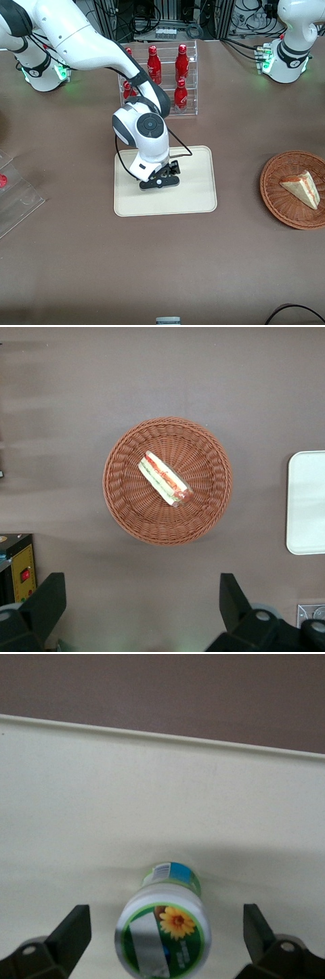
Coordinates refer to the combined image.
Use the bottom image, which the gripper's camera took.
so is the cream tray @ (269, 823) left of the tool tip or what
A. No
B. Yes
A.
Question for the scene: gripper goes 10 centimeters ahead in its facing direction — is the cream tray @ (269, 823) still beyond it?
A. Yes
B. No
B.
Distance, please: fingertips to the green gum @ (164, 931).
0.6 inches.
